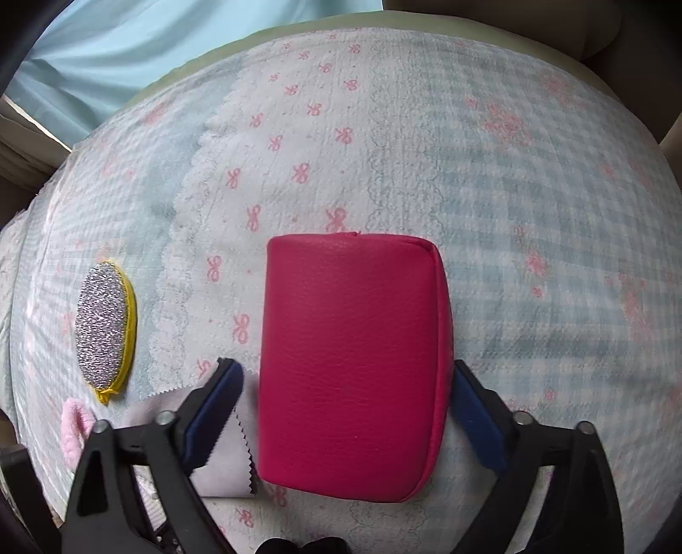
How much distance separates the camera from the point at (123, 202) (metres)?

The point at (123, 202) sits about 0.177 metres away.

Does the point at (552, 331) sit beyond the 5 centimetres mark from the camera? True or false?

True.

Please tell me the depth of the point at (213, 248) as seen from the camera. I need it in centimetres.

Estimated at 14.0 centimetres.

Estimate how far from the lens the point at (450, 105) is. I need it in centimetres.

Roughly 13.1 centimetres.

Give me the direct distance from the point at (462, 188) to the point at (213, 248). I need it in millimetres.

approx 142 millimetres

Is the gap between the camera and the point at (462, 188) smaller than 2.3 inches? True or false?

False.

